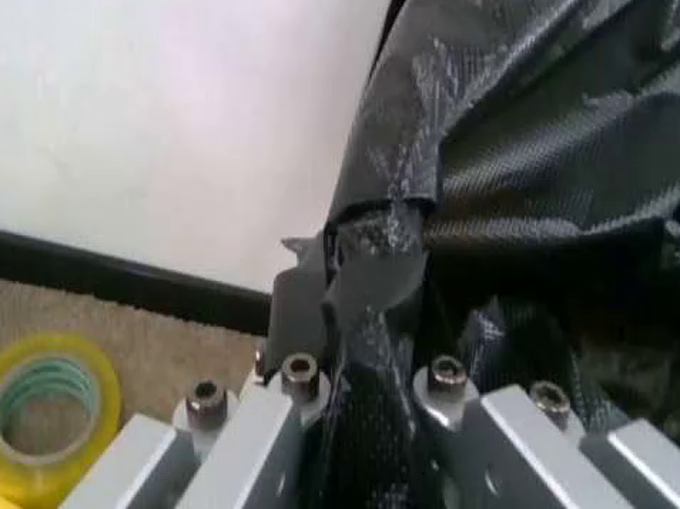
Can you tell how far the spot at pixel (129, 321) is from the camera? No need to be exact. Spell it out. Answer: fifty-one centimetres
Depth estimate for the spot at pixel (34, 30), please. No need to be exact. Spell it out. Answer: thirty-five centimetres
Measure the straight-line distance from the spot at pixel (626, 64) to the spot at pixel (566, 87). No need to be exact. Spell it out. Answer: two centimetres
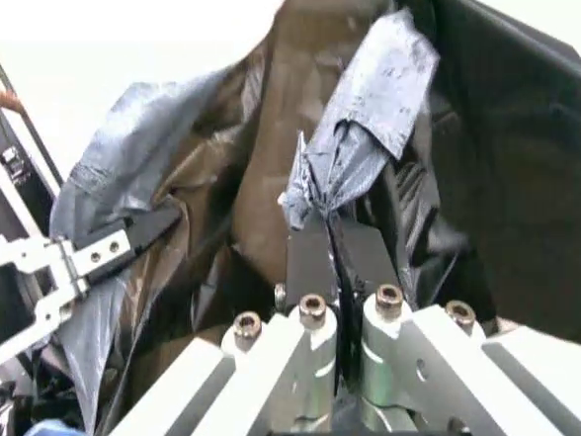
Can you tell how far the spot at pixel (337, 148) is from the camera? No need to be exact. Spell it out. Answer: thirteen centimetres
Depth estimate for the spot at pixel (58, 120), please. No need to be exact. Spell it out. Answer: sixty-six centimetres
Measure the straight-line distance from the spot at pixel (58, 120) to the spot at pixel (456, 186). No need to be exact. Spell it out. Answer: seventy-five centimetres
